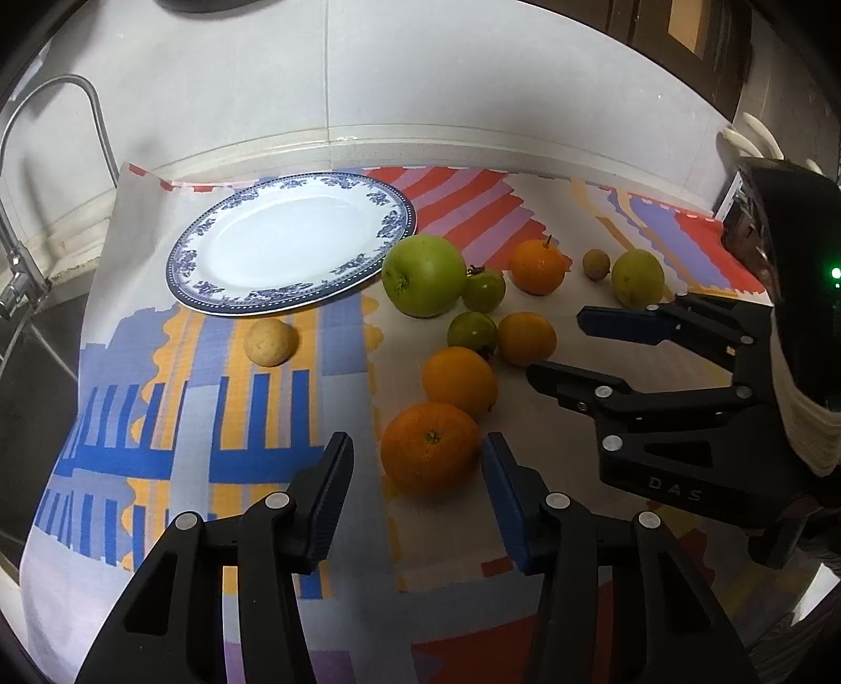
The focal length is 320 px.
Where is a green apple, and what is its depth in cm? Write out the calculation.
Location: (424, 271)
Edges: (386, 292), (463, 258)
Size in pixels = sqrt((463 - 386)**2 + (292 - 258)**2) = 84 px
Physical size ~ 4.8 cm
Depth = focal length * physical size / size in pixels = 320 * 4.8 / 84 = 18.3 cm
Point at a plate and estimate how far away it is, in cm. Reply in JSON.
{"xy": [287, 243], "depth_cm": 23.8}
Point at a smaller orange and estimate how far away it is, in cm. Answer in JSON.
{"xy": [526, 338], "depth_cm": 16.5}
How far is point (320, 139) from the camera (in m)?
0.291
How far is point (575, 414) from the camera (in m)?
0.165
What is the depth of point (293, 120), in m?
0.265
